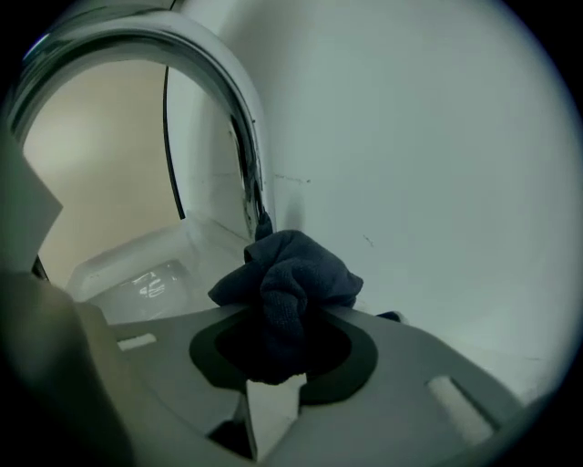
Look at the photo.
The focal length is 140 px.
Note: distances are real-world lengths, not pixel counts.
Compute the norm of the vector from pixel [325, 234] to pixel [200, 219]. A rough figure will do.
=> I get 44cm.
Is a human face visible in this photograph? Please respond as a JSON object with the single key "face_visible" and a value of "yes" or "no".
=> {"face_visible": "no"}
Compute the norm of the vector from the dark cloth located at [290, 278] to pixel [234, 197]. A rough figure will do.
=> approx 25cm
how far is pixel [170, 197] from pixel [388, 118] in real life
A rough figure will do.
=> That's roughly 89cm.
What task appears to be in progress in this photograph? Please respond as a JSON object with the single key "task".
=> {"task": "handling a dark cloth with a gripper, possibly to wipe a white surface"}
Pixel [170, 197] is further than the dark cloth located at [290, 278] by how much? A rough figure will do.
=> Estimated 52cm.
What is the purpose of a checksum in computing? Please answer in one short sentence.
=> A checksum helps to detect errors in stored or transmitted data.
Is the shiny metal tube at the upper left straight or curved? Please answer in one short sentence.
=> The shiny metal tube is curved.
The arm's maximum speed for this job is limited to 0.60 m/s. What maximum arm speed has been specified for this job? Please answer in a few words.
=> 0.60 m/s
